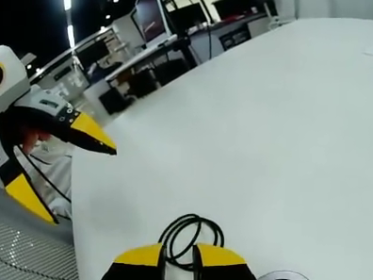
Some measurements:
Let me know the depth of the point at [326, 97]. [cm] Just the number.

20.6

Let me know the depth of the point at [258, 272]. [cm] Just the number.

9.8

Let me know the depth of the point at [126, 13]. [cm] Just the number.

388.2

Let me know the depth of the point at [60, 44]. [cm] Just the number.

351.3

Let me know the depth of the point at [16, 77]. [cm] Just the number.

13.6

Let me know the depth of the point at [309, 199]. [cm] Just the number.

12.3

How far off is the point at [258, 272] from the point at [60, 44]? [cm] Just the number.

502.2

